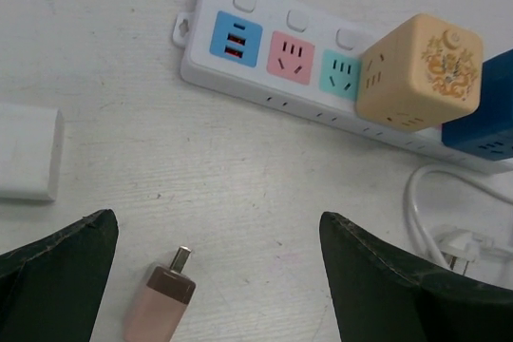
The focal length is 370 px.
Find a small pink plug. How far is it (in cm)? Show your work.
Pixel: (160, 308)
Endpoints: (140, 287), (185, 309)
Apparent size = sqrt((185 - 140)^2 + (309 - 287)^2) = 50 px
Real size ≈ 2.8 cm
Distance = focal length * real size / apparent size = 370 * 2.8 / 50 = 20.7 cm
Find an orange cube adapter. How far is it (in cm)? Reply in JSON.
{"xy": [420, 71], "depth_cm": 22.5}
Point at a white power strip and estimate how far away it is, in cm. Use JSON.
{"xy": [266, 80], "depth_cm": 26.1}
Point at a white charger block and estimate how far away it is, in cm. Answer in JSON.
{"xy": [0, 148], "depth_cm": 20.6}
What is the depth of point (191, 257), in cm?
25.8
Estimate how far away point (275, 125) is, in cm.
29.1
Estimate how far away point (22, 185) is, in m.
0.207
